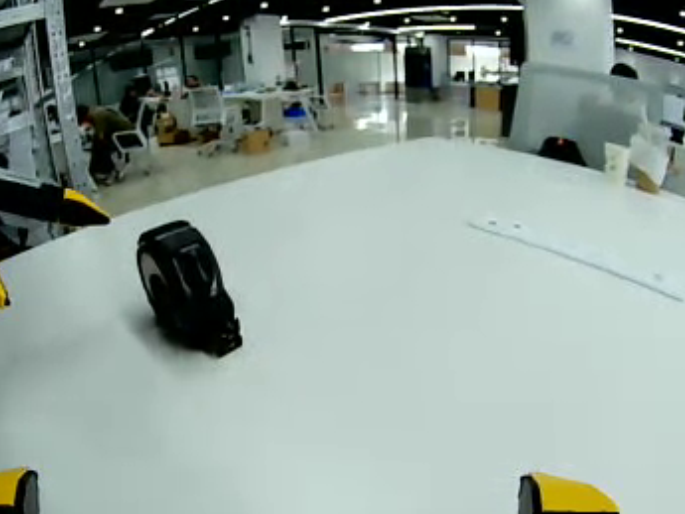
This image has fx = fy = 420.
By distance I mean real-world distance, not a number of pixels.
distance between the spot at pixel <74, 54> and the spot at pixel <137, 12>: 1.1 metres
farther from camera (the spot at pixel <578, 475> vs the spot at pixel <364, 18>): the spot at pixel <364, 18>
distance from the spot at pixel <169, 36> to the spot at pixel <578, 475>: 6.3 metres
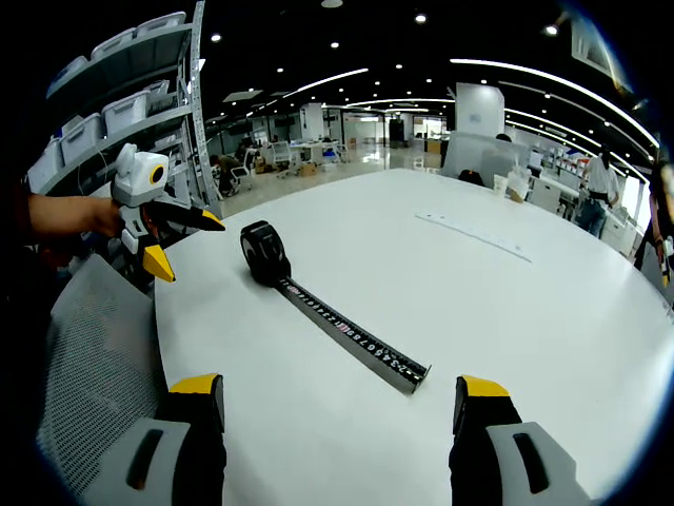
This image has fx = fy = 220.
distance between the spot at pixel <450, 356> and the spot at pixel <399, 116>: 6.4 metres
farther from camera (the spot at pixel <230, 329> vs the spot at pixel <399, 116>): the spot at pixel <399, 116>
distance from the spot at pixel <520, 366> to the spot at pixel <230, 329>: 0.4 metres
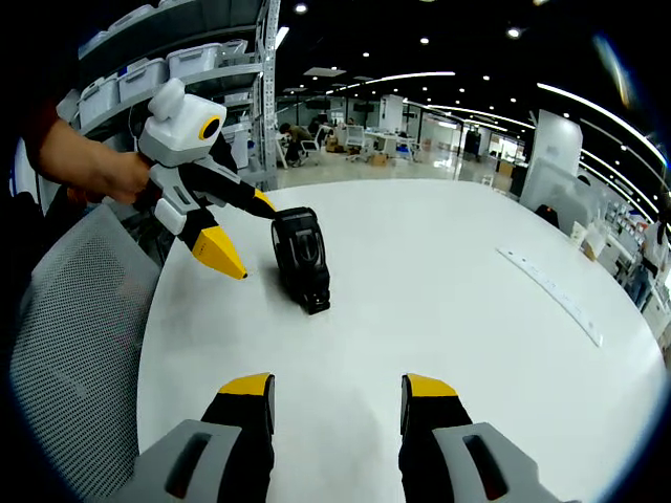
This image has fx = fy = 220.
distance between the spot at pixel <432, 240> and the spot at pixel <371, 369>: 0.3 metres
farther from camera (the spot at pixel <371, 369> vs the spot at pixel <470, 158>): the spot at pixel <470, 158>
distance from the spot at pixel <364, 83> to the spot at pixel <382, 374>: 6.6 metres
